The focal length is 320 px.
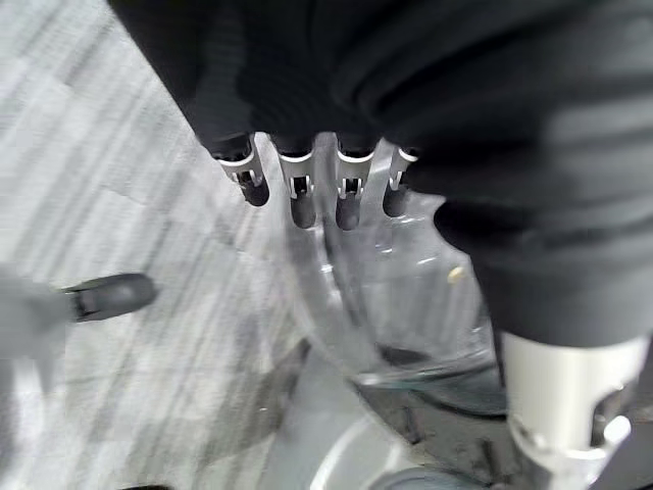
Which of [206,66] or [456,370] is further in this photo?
[456,370]

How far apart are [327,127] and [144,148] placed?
57.8cm

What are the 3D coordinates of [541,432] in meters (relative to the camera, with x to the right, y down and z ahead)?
(0.041, 0.033, 0.063)

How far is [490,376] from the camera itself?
0.760 ft

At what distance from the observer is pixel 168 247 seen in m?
0.56

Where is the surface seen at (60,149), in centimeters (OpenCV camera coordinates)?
(-41.7, -17.5, 48.9)

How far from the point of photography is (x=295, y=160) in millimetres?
140

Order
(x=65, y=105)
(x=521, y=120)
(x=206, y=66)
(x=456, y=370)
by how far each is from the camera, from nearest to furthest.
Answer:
(x=521, y=120), (x=206, y=66), (x=456, y=370), (x=65, y=105)

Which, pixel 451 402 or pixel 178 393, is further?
pixel 178 393

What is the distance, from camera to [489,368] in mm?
230

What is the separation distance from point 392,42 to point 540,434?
7.6cm

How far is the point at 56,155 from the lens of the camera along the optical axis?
0.49m

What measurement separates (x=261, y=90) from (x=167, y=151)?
1.894ft

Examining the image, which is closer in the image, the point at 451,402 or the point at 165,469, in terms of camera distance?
the point at 451,402

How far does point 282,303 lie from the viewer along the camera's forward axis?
66.5cm

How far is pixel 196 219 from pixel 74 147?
202mm

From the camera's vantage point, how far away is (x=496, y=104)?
0.04 m

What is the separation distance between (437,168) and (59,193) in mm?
617

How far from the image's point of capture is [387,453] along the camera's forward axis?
1.153ft

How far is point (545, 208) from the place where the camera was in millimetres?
47

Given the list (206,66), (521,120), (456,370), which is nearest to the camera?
(521,120)

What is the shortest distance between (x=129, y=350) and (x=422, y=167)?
0.61 meters

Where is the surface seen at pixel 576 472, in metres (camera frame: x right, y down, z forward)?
(0.048, 0.041, 0.063)
